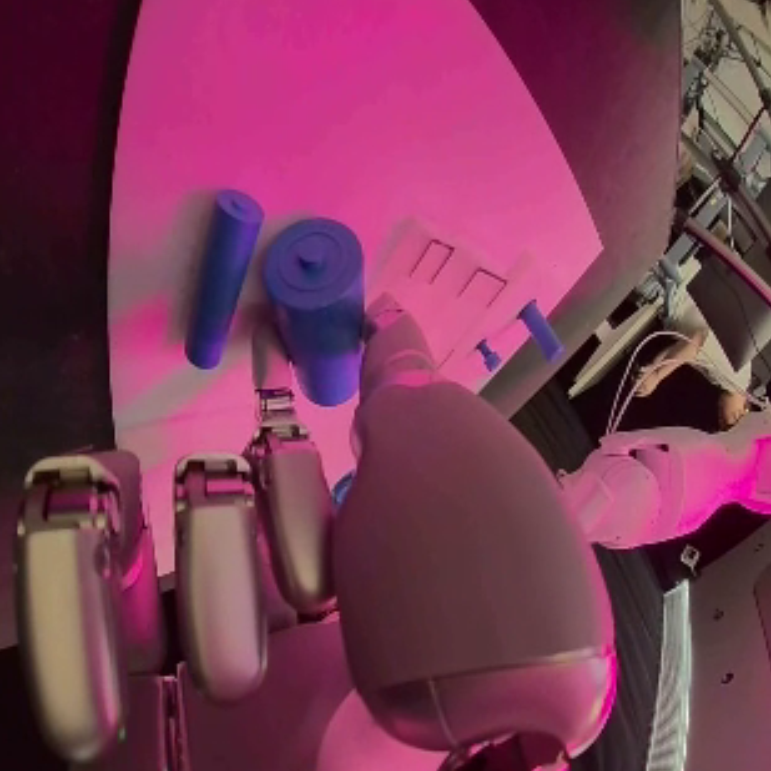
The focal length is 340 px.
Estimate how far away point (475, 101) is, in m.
0.101
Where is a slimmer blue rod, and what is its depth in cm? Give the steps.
Position in the image: (220, 275)
Endpoints: (201, 368), (242, 193)
Size in pixels = √((242 − 201)² + (368 − 193)²) = 180 px
True size ≈ 5.1 cm
Distance from the camera = focal length × true size / size in pixels = 340 × 5.1 / 180 = 9.6 cm
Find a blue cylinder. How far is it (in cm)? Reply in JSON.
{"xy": [318, 305], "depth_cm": 10.5}
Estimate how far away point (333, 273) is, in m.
0.106
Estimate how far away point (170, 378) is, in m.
0.128
